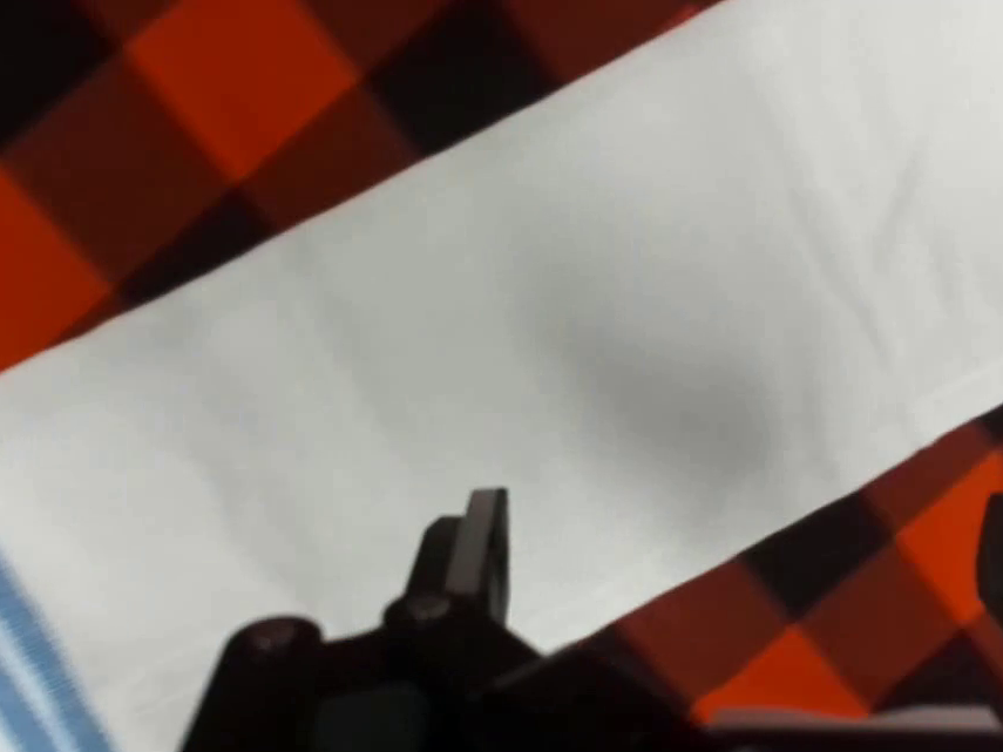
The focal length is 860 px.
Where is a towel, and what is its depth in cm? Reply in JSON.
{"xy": [483, 317], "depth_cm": 23.7}
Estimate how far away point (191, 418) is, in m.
0.23
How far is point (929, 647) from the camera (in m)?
0.28
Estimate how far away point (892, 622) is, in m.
0.27
